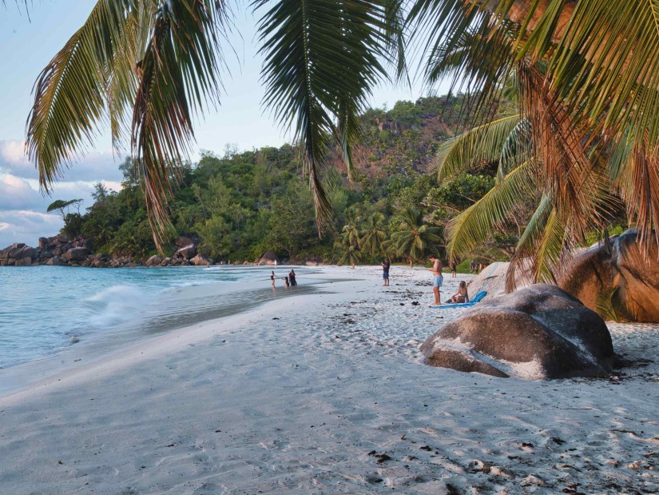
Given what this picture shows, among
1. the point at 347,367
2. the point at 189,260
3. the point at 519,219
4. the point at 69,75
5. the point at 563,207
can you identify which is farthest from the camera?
the point at 189,260

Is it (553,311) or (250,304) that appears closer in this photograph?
(553,311)

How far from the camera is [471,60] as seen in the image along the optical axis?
4758mm

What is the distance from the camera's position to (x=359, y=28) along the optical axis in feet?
16.9

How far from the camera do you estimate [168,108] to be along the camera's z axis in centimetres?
484

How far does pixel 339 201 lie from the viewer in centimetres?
5675

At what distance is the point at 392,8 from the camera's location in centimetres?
543

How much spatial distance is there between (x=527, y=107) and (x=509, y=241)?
24.4 m

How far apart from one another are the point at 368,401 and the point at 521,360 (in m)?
2.27

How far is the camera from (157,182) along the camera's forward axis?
4.81m

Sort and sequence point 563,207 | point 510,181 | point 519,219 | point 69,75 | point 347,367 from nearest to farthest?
point 69,75
point 563,207
point 347,367
point 510,181
point 519,219

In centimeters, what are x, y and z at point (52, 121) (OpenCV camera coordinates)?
(-218, -99, 465)

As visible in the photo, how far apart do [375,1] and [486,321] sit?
3.99 metres

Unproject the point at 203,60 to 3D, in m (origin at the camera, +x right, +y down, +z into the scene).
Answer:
(-1.04, -1.52, 5.01)

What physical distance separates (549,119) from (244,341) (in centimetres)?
645

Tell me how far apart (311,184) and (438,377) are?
2.66 metres

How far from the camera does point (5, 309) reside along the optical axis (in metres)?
20.9

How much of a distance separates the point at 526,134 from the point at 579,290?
3.12 metres

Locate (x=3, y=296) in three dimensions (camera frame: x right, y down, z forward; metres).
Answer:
(-15.54, 2.34, 27.75)

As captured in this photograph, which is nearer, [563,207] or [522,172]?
[563,207]

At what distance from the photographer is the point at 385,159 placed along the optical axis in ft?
242

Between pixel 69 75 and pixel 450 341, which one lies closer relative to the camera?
pixel 69 75

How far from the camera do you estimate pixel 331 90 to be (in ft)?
16.6
